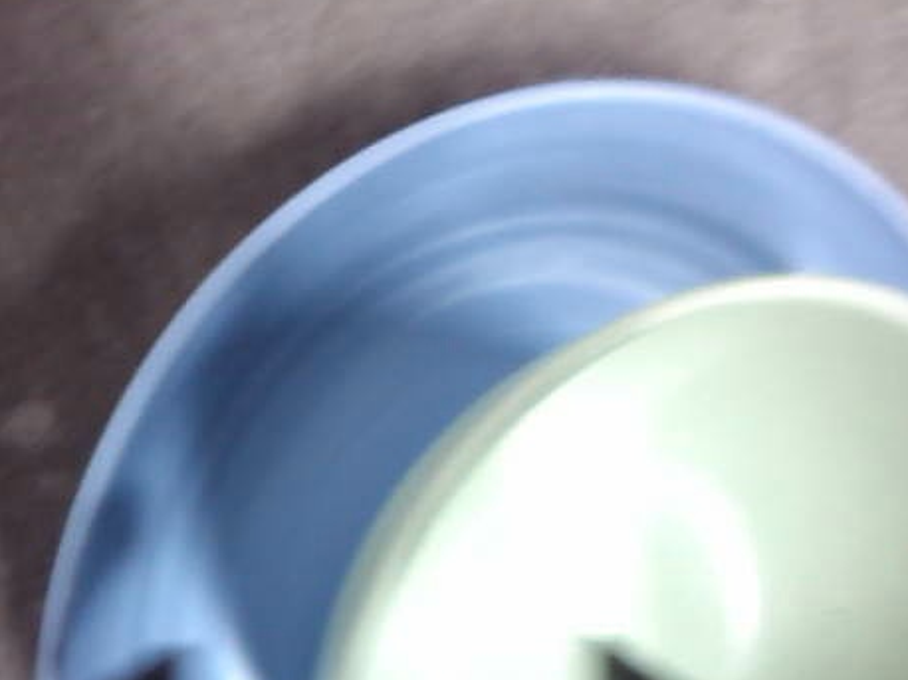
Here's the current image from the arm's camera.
- Forward distance along the gripper's pointing direction, fingertips to the bowl seen at (734, 569), in centimeters?
- Approximately 5.4 cm.
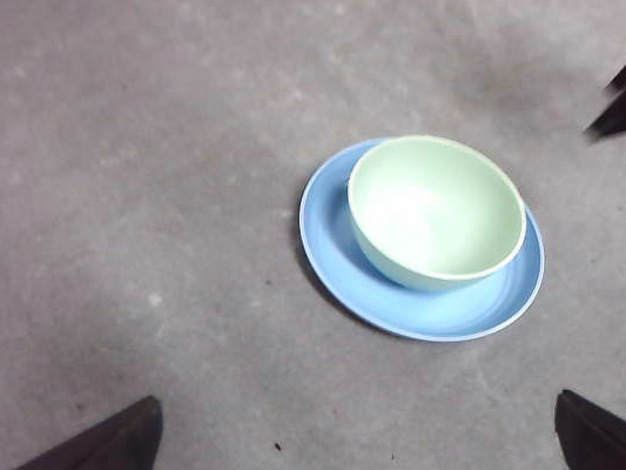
- Forward distance along the gripper's pointing direction, fingertips to the bowl seen at (436, 209), in centimeters?
- Approximately 35.2 cm.
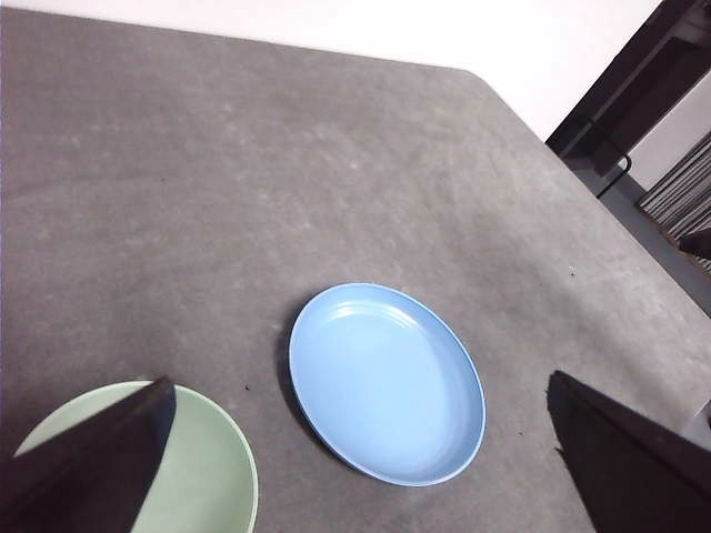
- Forward distance along the gripper's pointing direction, fingertips to the plate seen at (383, 382), in centimeters?
- Approximately 30.3 cm.
